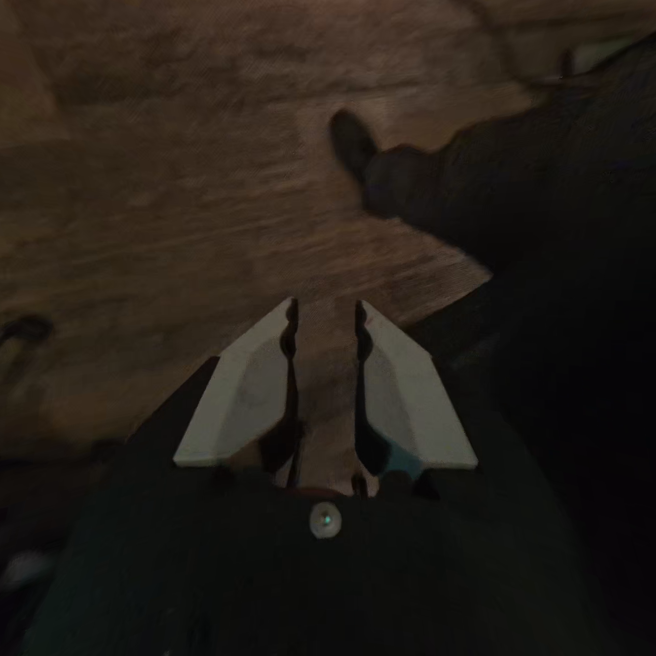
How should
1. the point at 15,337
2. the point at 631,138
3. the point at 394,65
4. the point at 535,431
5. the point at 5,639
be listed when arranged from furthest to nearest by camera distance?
1. the point at 394,65
2. the point at 15,337
3. the point at 5,639
4. the point at 631,138
5. the point at 535,431

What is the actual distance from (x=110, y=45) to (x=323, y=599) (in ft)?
3.15

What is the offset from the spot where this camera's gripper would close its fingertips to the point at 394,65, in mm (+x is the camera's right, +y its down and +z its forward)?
(181, -697, 594)

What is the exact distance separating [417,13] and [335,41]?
24.4cm

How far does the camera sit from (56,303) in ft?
2.25

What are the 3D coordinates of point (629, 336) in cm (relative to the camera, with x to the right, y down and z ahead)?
(14.3, 0.4, 13.0)

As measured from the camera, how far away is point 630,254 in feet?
0.49

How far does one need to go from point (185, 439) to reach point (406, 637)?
0.186ft

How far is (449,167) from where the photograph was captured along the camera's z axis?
14.36 inches

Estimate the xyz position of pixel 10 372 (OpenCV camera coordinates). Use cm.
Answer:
(-80.9, 11.3, 70.0)

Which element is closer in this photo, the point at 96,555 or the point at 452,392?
the point at 96,555

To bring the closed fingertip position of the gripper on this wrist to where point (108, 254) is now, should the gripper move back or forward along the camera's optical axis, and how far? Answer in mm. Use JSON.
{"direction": "forward", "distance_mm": 536}

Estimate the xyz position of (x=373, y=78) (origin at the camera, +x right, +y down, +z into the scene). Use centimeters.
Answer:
(12.2, -67.2, 74.1)

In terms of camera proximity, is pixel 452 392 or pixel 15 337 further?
pixel 15 337

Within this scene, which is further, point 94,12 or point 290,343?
point 94,12

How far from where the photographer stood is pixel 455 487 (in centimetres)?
5.8

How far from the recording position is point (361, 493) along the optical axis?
3.631 feet

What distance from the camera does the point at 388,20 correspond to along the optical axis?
0.71 metres

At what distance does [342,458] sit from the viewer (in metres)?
1.09

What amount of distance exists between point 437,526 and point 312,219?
2.730ft

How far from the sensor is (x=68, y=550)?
0.05m

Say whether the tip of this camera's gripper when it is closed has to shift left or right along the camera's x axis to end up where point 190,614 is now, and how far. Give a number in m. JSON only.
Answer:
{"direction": "left", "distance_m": 0.020}

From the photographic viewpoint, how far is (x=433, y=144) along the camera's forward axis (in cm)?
83.4

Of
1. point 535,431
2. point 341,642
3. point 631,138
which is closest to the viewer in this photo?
point 341,642

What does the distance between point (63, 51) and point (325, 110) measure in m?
0.56

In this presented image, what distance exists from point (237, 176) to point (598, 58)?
3.896 feet

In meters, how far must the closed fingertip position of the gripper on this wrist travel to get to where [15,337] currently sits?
0.94
